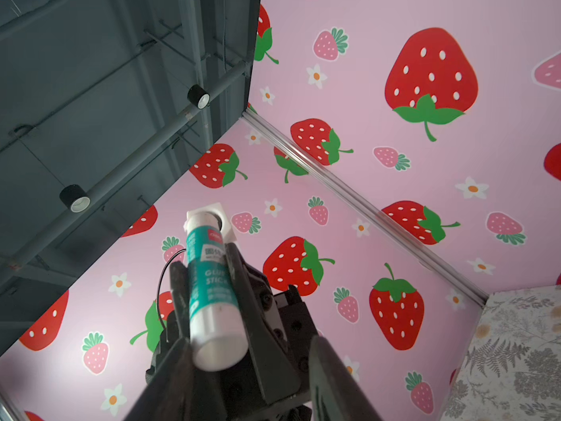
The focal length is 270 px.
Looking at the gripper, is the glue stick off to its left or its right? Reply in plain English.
I'm going with left.
